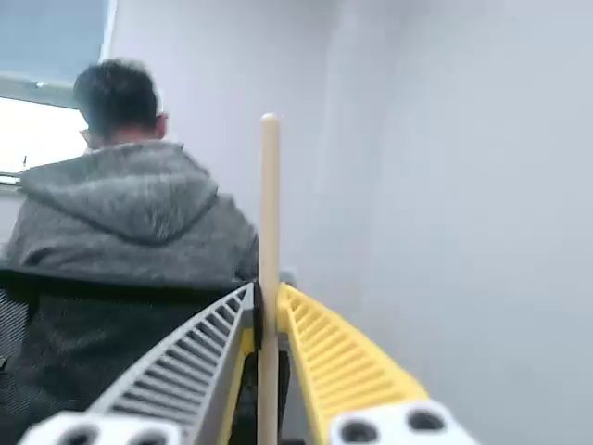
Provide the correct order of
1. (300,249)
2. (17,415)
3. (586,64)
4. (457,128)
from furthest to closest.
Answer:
(300,249) > (457,128) > (586,64) > (17,415)

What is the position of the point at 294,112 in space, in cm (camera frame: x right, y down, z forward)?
(3.4, -47.6, 192.1)

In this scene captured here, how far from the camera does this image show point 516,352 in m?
0.96

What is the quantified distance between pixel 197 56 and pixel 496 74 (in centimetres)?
132.9

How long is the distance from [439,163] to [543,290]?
462 millimetres

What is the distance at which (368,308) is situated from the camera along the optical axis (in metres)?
1.48

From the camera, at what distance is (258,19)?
76.65 inches

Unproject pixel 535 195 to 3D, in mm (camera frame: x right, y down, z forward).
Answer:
(557, -49, 949)

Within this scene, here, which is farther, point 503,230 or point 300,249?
point 300,249

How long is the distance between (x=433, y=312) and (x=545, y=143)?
1.761 ft

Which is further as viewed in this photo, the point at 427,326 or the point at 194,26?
the point at 194,26

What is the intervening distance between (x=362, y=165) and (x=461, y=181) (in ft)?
1.61

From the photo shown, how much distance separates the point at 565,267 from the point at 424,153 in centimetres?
53.8

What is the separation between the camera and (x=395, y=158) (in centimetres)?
142.4

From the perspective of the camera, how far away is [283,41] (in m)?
1.93

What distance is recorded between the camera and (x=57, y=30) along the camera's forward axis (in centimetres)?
197.1

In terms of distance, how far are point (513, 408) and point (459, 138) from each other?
686 millimetres

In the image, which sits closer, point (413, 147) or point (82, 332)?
point (82, 332)

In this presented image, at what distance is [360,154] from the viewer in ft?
5.26

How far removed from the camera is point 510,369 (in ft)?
3.19

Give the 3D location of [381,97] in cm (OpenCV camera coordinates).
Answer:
(34.2, -43.1, 152.7)

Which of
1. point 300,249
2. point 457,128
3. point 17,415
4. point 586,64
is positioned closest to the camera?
point 17,415

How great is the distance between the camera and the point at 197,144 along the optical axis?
75.44 inches
